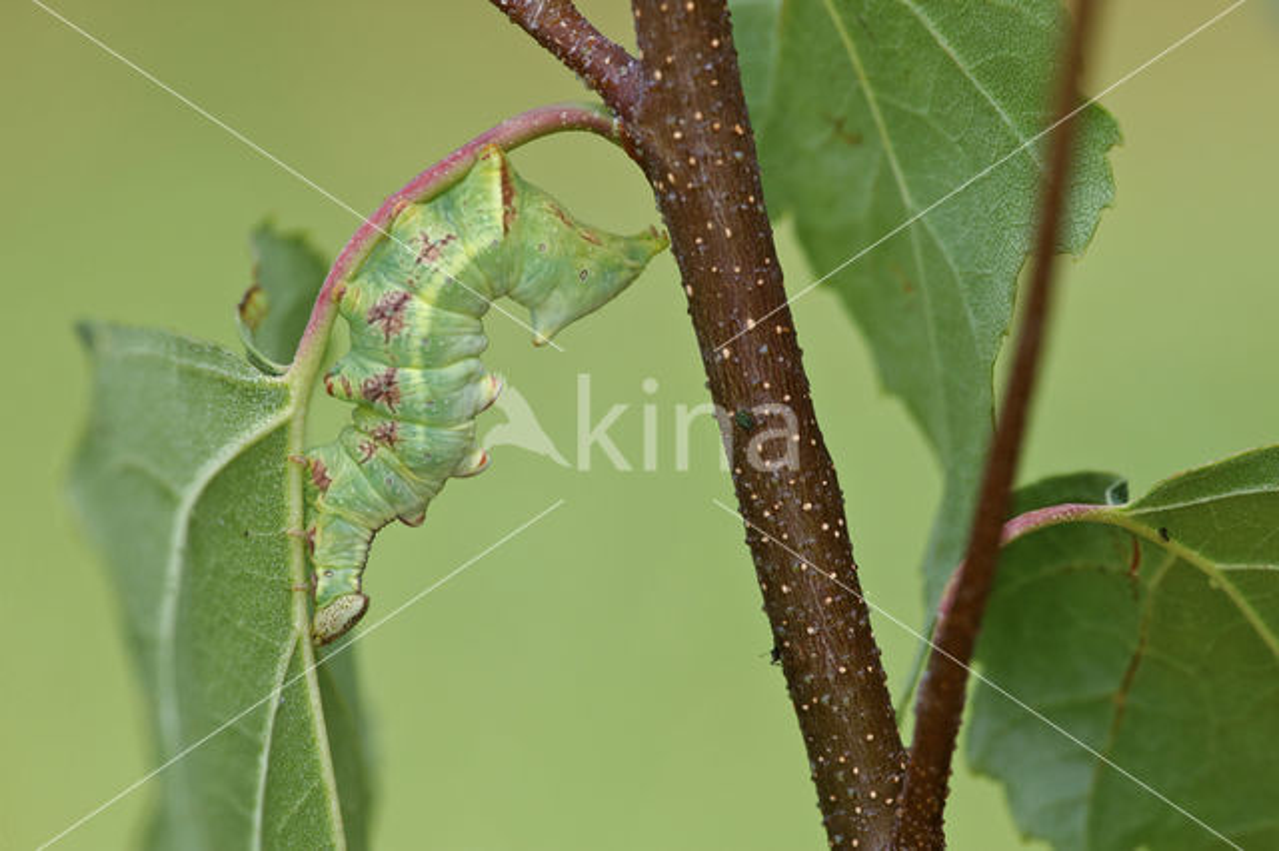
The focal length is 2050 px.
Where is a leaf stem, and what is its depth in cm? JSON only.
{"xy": [422, 192], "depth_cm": 9.6}
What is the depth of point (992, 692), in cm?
11.5
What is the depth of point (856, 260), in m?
0.11
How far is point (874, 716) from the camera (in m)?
0.09
